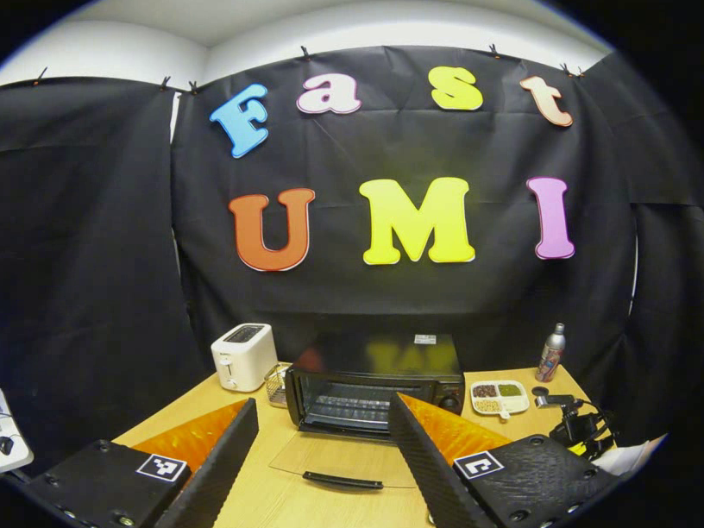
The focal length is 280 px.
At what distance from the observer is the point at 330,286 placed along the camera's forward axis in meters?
0.86

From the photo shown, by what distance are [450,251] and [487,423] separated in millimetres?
553

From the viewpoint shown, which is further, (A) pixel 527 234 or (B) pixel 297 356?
(B) pixel 297 356

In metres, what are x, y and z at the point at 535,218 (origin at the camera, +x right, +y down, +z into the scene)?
(0.589, -0.175, 0.730)

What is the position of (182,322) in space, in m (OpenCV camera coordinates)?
(-0.622, 0.236, 0.855)

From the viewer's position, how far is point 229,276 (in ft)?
2.96

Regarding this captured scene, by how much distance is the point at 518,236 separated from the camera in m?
0.75

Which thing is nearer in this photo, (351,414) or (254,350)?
(351,414)

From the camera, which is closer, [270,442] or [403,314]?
[270,442]

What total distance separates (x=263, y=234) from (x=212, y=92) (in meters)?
0.82

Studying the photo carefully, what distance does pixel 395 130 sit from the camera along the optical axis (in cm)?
81.3

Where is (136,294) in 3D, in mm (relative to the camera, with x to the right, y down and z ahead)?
(-698, 100, 692)

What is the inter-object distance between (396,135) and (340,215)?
0.36m

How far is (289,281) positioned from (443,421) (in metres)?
0.82

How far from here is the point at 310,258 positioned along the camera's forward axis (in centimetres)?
87.1

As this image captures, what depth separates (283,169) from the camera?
2.891 feet

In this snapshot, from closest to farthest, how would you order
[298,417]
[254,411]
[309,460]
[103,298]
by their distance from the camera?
[254,411] < [309,460] < [298,417] < [103,298]

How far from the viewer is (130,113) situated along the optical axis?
605 mm

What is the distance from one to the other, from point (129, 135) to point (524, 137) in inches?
53.51

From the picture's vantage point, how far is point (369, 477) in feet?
1.15

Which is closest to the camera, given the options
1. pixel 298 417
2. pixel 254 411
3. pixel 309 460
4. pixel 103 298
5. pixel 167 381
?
pixel 254 411

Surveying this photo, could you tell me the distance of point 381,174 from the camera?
834 mm

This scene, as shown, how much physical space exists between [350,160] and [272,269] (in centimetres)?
48.7
